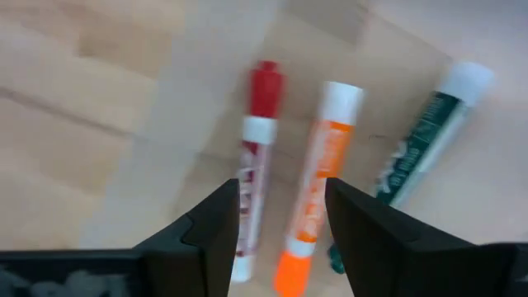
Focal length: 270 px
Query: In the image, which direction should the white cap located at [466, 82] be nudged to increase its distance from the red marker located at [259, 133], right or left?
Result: Right.
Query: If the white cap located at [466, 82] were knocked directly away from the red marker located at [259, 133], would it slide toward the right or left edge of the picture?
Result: Right.
